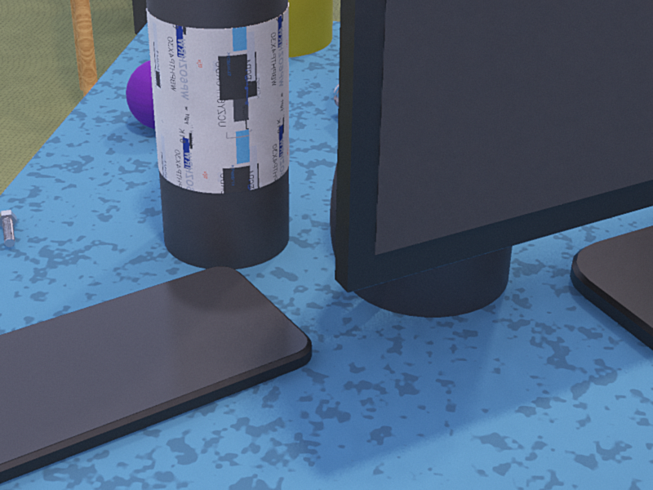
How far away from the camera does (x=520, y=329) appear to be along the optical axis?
46.4 cm

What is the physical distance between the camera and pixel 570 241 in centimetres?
52.7

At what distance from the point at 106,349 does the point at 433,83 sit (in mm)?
194

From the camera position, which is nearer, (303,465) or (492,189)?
(492,189)

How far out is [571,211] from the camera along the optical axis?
14.11 inches

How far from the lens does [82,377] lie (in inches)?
16.52

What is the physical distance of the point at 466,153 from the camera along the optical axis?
324mm

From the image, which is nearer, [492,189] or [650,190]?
[492,189]

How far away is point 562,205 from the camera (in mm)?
355

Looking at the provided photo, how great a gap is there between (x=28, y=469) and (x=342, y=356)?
13.2 centimetres

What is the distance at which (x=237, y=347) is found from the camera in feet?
1.44

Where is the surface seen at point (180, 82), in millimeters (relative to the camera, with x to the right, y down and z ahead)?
(-61, -68, 457)

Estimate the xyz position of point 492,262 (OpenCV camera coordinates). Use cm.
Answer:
(7.1, 0.7, 46.8)

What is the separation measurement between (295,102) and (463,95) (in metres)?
0.36

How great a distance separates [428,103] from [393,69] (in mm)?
17

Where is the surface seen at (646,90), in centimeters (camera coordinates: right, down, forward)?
(10.1, -4.9, 34.7)

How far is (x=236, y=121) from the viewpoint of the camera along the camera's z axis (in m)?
0.46

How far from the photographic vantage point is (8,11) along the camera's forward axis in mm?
2871

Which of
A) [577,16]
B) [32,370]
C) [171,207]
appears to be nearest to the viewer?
[577,16]

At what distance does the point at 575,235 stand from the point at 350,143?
0.26 m

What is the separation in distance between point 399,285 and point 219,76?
115mm

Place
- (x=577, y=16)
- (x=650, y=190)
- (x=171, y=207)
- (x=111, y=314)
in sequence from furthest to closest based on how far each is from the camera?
(x=171, y=207), (x=111, y=314), (x=650, y=190), (x=577, y=16)
